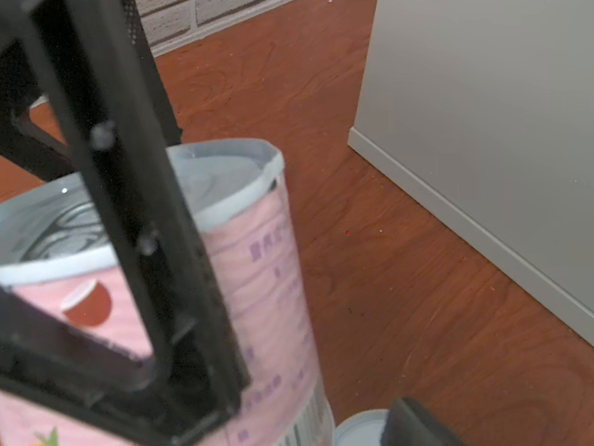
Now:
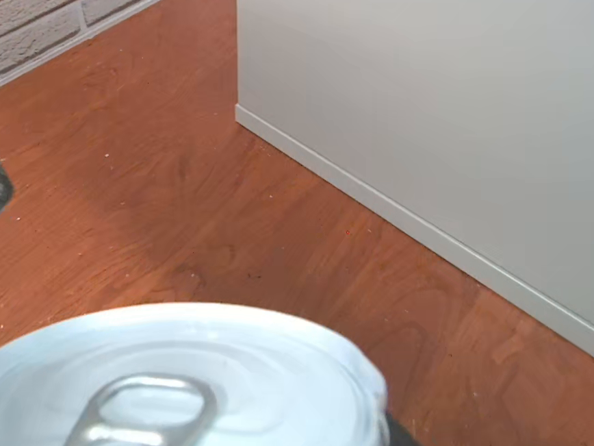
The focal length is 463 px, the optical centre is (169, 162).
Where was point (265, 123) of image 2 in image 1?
[382, 152]
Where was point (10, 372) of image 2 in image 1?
moved
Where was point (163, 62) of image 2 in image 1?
[274, 72]
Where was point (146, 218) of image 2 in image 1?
hidden
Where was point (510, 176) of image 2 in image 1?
out of view
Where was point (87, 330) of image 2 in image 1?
moved
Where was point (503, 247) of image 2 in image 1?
out of view
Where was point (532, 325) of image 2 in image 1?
out of view
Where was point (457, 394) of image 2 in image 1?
out of view
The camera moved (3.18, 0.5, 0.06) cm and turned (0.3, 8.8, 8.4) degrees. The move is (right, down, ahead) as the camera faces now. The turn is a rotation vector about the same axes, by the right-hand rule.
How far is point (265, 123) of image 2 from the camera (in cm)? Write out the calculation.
Match in image 1: (382, 152)
Lens distortion: small
Corrected for the turn = (382, 152) rotated by (-0.3, -8.8, -8.4) degrees = (298, 131)
Disparity in x = 298 - 265 = 33 px
Pixels from centre = 298 - 169 = 129 px
Depth = (focal length × move right - pixels from centre × move ahead) / disparity = (463 × 3.18 - 129 × 0.06) / 33 = (1472.34 - 7.74) / 33 = 1464.6 / 33 = 44.4 cm
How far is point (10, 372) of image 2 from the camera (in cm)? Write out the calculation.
Match in image 1: it moved, so can't triangulate
Depth ≈ 9.3 cm
